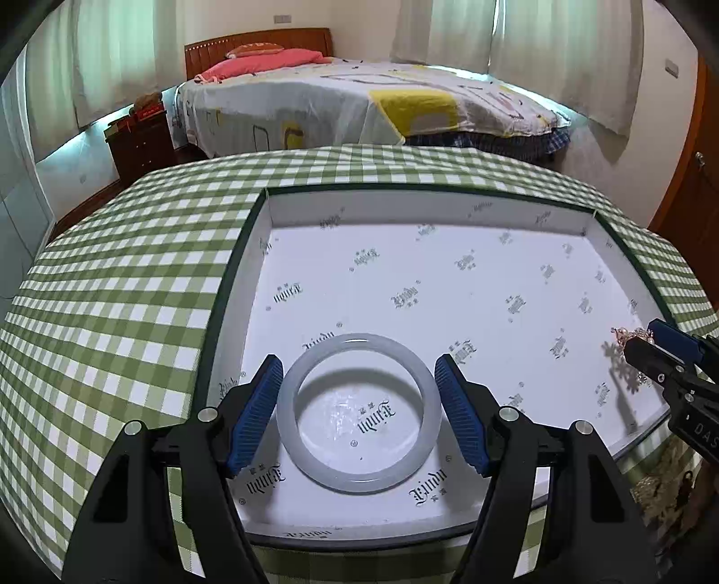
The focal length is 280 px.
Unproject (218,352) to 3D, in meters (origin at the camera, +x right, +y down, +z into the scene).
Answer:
(-0.065, 0.029, 0.113)

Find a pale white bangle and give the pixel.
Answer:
[360, 482]

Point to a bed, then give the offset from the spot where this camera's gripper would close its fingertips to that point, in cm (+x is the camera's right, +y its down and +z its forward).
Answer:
(360, 103), offset (0.1, -32.6, 23.4)

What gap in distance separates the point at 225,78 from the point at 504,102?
158.8 cm

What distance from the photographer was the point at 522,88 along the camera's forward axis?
3.409 feet

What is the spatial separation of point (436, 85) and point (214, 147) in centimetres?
96.3

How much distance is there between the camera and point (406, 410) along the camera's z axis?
0.122 m

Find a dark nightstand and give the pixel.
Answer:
[139,139]

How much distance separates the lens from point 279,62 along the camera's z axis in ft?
4.471

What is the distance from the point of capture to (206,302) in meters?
0.164

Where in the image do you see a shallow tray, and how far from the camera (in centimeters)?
(265, 234), 19.4 centimeters

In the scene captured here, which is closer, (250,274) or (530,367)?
(530,367)

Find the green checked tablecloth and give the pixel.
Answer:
[113, 315]

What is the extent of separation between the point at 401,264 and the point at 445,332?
0.190 ft

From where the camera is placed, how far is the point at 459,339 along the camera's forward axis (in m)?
0.149

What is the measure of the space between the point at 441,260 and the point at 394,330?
0.230ft

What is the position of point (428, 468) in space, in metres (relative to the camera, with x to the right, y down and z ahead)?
(0.031, 0.080, 0.103)

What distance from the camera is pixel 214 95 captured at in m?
0.810

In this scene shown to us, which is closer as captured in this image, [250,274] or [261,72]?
[250,274]

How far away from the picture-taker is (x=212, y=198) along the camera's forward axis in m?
0.252

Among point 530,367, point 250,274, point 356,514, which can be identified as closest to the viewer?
point 356,514

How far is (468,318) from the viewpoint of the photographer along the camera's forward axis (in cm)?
15.9
